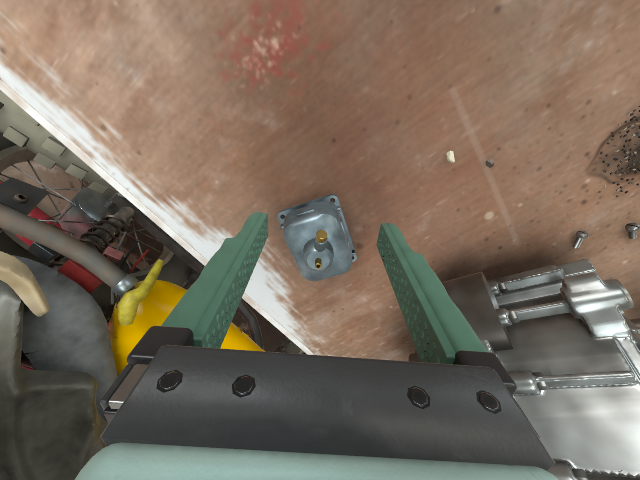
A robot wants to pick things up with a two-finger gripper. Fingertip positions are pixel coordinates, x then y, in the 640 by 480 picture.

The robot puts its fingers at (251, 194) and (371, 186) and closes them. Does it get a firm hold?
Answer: No

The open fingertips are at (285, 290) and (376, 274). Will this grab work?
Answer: No

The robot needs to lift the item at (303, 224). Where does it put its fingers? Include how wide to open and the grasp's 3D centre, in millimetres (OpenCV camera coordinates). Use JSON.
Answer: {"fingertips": [[280, 252], [361, 227]], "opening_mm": 66, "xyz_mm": [0, 0, 196]}

